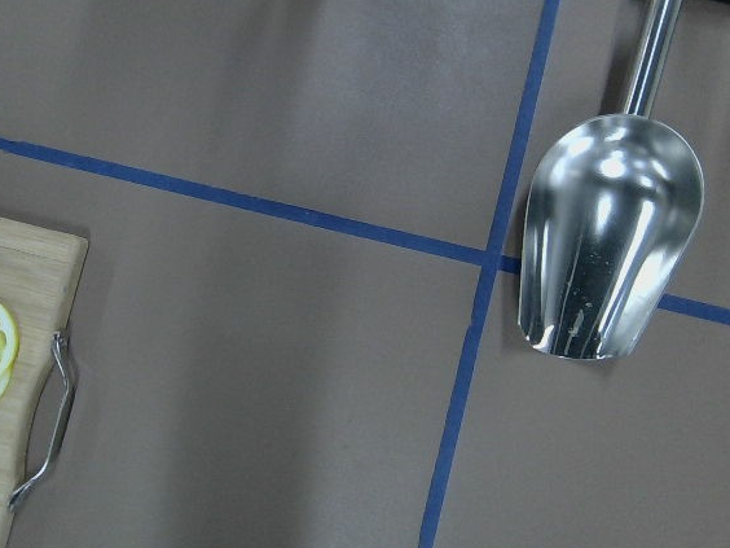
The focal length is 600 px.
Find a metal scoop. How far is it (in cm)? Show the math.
Pixel: (601, 246)
Endpoints: (570, 131), (703, 200)
Size in pixels = √((703 - 570)² + (200 - 131)²) = 150 px
Physical size ≈ 8.3 cm
Distance = focal length · physical size / size in pixels = 600 · 8.3 / 150 = 33.2 cm
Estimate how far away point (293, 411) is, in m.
0.383
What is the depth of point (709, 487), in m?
0.366
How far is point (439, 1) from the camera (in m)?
0.399
